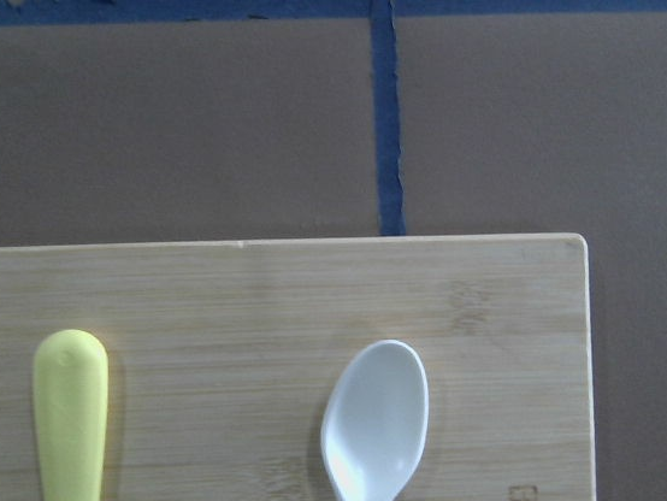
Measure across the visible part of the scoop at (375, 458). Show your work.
Physical size ≈ 3.1 cm
Opposite edges: (324, 458), (419, 458)
Size in the image = 419 - 324 = 95 px
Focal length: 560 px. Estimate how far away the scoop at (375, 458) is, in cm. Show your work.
Distance = focal length * physical size / size in the image = 560 * 3.1 / 95 = 18.3 cm
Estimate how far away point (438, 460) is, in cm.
18.8
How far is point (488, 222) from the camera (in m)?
0.207
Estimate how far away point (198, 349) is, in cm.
18.5
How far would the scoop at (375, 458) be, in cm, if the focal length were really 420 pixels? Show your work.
Distance = focal length * physical size / size in the image = 420 * 3.1 / 95 = 13.7 cm
